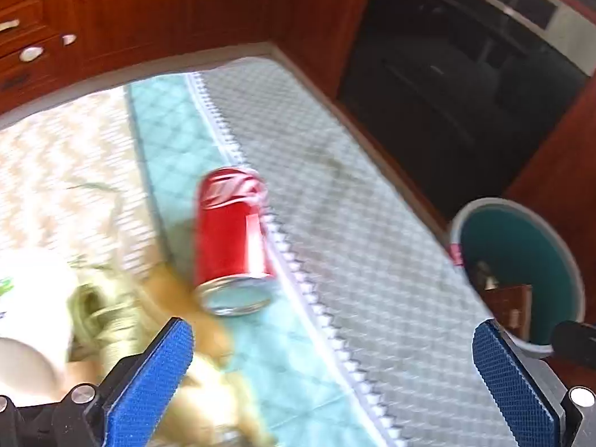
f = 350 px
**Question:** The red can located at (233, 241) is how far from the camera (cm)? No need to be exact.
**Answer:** 21

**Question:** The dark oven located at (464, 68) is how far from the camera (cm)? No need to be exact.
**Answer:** 66

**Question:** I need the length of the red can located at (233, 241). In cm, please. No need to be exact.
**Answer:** 11

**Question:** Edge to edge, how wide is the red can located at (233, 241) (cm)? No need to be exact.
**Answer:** 5

